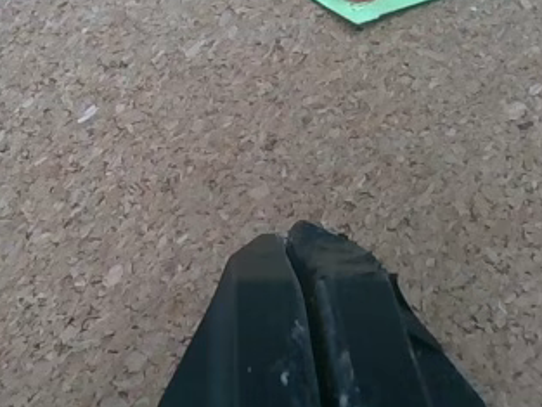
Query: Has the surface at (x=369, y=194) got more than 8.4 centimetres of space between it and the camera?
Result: Yes.
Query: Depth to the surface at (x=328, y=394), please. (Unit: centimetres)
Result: 6.4 centimetres.
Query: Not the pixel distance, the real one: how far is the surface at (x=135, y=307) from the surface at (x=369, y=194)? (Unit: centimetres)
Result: 4.2 centimetres.
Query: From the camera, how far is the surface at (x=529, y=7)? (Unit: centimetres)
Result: 14.0 centimetres.
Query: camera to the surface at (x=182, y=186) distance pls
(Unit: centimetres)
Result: 11.6 centimetres.
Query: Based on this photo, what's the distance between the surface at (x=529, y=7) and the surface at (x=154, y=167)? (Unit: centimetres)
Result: 8.2 centimetres.
